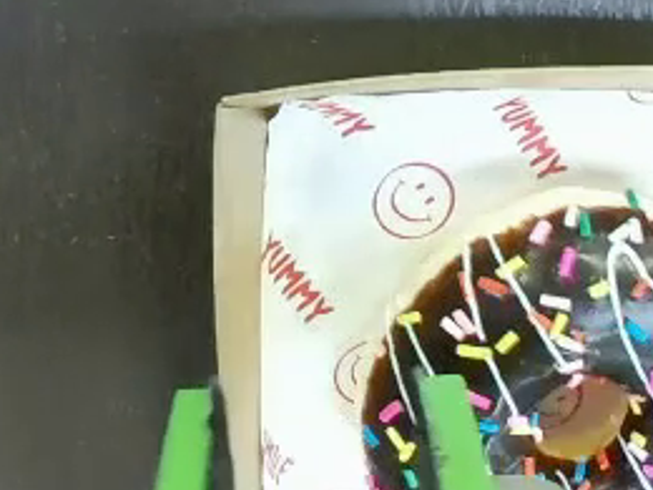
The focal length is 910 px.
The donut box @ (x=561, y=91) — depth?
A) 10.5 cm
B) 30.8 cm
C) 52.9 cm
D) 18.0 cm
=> D
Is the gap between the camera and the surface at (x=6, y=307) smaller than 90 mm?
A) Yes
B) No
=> B
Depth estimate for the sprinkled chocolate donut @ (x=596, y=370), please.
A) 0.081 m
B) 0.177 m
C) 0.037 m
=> B
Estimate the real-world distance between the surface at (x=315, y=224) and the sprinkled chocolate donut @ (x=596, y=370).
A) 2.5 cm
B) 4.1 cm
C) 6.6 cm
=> C
